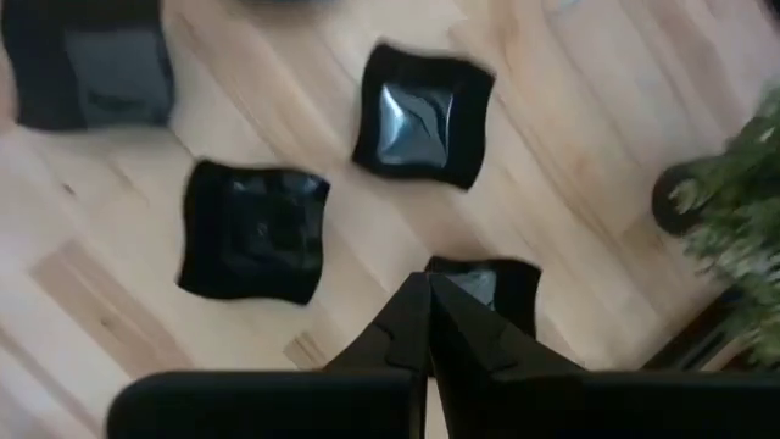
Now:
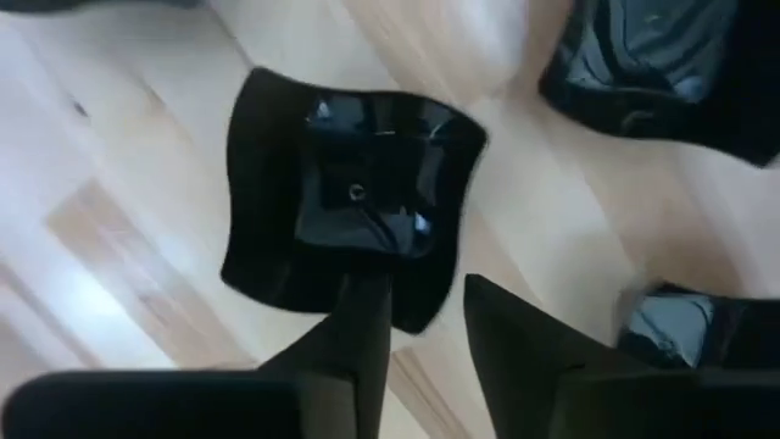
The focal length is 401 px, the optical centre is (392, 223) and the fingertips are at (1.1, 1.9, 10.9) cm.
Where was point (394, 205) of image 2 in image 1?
[286, 235]
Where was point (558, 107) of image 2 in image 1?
[371, 171]
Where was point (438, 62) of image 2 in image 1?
[304, 150]
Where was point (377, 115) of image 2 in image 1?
[273, 183]
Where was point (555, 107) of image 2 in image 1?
[369, 171]
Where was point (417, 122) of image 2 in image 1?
[298, 186]
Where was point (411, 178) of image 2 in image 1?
[298, 219]
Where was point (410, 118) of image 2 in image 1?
[293, 184]
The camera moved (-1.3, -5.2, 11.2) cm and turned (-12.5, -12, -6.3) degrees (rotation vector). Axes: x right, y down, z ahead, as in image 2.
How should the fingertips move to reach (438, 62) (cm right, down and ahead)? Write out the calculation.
In image 1: (304, 150)
Lens distortion: small
Corrected for the turn = (304, 150) rotated by (12.5, 12, 6.3) degrees = (400, 52)
Shift in x = 400 - 438 = -38 px
Pixels from centre = 400 - 392 = 8 px
Depth = (focal length * move right - pixels from centre * move ahead) / shift = (401 * (-1.3) - 8 * 11.2) / (-38) = (-521.3 - 89.6) / (-38) = -610.9 / (-38) = 16.1 cm
Right of the camera = (x - centre x) * depth / focal length = (438 - 392) * 16.1 / 401 = 1.8 cm
Down from the camera = (y - centre y) * depth / focal length = (62 - 223) * 16.1 / 401 = -6.5 cm
Offset = (right, down, depth) - fingertips = (1.8, -6.5, 16.1) - (1.1, 1.9, 10.9) = (0.7, -8.4, 5.2) cm
Is that point where the fingertips would close? no
